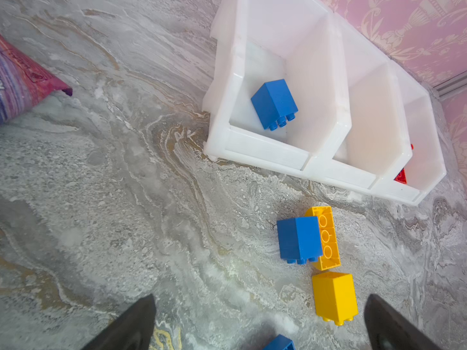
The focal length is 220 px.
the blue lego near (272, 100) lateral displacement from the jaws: right: 1.3 cm
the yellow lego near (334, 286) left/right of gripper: right
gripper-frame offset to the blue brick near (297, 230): right: 3.7 cm; down: 4.7 cm; forward: 10.9 cm
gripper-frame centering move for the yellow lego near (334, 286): right: 7.7 cm; down: 10.1 cm
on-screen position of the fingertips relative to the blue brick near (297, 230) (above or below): below
